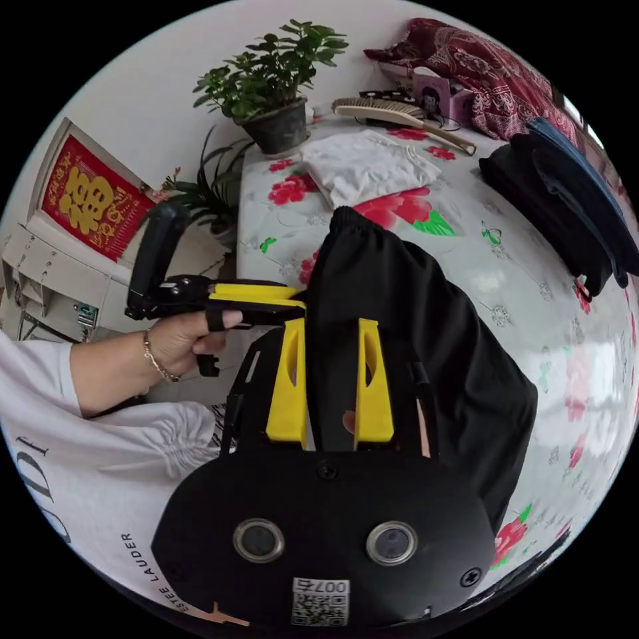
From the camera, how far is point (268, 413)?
6.6cm

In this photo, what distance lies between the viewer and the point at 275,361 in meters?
0.087

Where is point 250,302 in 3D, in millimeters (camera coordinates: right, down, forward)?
(-61, -19, 156)

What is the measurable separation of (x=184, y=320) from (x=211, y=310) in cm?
3.1

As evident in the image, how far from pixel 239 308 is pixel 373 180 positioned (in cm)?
29.1

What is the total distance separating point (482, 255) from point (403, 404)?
0.260m

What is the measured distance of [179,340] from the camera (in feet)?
0.487

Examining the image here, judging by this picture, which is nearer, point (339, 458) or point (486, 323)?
point (339, 458)

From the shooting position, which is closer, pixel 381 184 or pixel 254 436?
pixel 254 436

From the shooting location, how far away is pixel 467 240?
0.661ft

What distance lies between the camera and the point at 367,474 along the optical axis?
0.042 meters

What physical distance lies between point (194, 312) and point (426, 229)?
12.10 inches

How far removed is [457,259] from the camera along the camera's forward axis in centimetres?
19.9

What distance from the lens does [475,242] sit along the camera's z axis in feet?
0.646

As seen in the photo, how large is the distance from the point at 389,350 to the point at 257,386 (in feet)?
0.217

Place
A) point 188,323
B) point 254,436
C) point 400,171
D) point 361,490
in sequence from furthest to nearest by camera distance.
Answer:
1. point 400,171
2. point 188,323
3. point 254,436
4. point 361,490

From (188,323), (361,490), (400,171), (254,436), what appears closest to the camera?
(361,490)

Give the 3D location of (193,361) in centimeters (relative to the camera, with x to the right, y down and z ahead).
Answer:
(-14.0, 4.1, 17.7)

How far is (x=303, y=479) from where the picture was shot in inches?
1.63

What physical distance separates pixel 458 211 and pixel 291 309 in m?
0.304

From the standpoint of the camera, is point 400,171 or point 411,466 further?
point 400,171

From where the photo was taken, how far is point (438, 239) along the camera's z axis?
8.45 inches

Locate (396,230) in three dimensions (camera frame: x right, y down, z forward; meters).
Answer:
(0.110, -0.136, 0.237)
